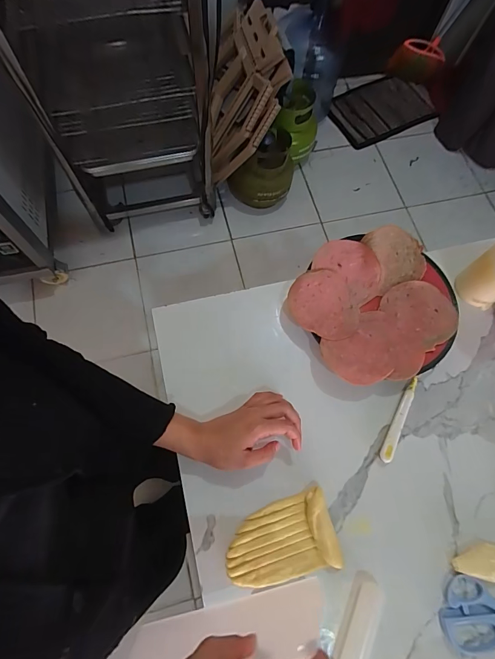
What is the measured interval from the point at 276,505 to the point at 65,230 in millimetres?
1611

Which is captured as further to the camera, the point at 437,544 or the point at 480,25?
the point at 480,25

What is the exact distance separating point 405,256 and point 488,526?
0.365 m

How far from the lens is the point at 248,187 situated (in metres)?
1.440

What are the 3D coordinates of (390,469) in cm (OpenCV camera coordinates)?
(18.1, 17.7, 45.2)

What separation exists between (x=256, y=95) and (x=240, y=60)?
0.461ft

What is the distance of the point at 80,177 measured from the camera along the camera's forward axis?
4.005 ft

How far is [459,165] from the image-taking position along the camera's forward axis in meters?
1.713

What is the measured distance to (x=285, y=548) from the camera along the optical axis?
0.414m

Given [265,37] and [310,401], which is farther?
[265,37]

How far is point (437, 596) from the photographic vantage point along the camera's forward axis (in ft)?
1.323

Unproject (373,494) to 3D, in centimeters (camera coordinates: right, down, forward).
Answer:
(15.5, 20.3, 44.0)

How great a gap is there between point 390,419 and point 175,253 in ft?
4.079

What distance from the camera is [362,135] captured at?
5.720ft

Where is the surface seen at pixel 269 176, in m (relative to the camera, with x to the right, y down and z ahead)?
(0.088, -0.608, 1.420)

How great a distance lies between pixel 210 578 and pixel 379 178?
69.73 inches

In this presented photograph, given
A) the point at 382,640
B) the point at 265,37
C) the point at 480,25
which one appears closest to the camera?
the point at 382,640

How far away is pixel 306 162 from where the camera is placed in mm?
1696

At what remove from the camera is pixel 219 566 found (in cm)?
40.5

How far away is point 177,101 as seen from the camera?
1.080m

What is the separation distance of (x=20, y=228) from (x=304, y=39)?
138.3cm

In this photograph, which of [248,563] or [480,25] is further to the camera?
[480,25]

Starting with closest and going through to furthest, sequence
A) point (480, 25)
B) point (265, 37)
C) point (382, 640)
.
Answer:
point (382, 640)
point (265, 37)
point (480, 25)
